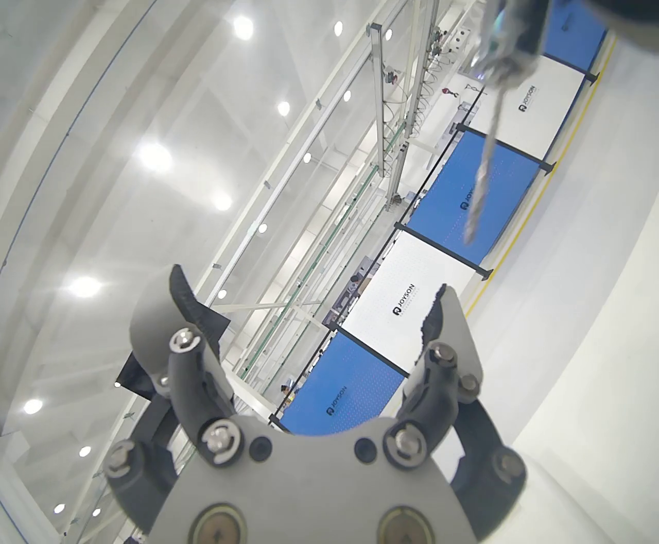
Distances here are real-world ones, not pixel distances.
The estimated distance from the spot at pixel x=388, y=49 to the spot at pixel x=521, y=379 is 5.3 m.
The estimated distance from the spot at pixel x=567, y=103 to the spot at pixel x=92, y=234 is 5.8 m.
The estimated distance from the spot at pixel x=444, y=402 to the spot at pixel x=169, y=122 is 4.0 m.
